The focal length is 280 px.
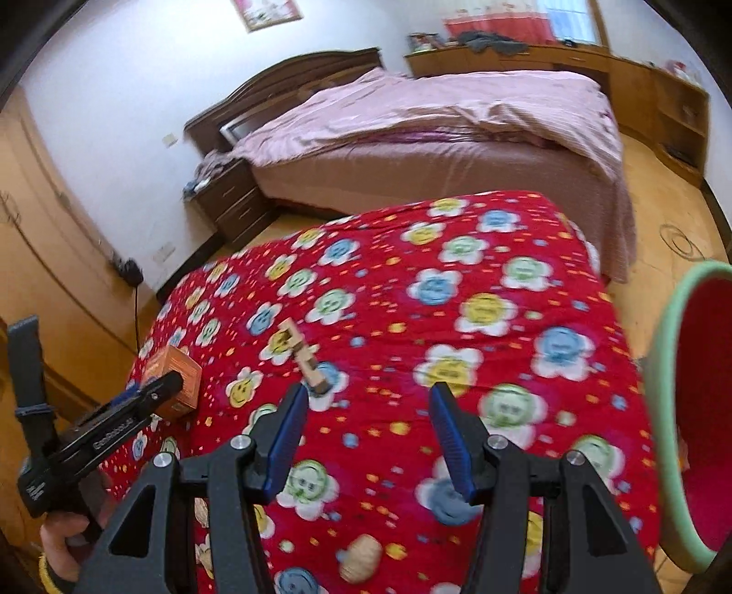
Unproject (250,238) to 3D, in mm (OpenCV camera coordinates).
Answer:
(-786, -532, 1724)

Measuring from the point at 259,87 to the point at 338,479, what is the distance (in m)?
2.45

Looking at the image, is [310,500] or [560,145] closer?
[310,500]

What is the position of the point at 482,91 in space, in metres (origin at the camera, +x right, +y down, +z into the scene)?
(0.507, -0.996, 0.853)

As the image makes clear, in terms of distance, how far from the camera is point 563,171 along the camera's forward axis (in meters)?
0.47

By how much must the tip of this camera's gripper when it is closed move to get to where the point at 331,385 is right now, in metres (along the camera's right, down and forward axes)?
(-0.025, 0.010, 0.058)

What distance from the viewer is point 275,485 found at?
0.223 feet

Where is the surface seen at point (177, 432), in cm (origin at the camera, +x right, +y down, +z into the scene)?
(-17.8, 10.8, 20.5)

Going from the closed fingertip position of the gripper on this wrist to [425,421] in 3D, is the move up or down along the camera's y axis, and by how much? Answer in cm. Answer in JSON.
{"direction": "down", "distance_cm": 2.3}

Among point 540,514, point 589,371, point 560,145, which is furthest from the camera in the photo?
point 560,145

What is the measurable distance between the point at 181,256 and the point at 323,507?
2.15 metres

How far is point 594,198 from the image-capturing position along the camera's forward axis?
0.46m

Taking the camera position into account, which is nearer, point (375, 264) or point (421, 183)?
point (375, 264)

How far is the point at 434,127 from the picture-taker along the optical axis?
696 millimetres

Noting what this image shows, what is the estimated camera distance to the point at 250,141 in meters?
1.51

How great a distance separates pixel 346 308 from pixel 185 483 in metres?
0.18

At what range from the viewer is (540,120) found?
1.444 ft

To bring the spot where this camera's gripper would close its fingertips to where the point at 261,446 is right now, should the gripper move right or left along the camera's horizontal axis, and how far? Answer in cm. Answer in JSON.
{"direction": "left", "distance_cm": 3.3}

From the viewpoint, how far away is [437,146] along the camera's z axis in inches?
27.57

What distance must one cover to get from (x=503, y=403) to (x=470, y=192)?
737 mm

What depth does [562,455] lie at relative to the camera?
0.348ft

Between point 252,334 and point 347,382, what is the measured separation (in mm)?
119

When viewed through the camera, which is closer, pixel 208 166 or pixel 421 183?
pixel 421 183

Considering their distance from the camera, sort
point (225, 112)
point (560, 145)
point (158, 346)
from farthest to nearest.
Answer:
point (225, 112), point (560, 145), point (158, 346)

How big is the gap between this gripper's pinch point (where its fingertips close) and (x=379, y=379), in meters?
0.05

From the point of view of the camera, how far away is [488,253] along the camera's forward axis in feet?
0.69

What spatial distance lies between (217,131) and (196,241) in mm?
848
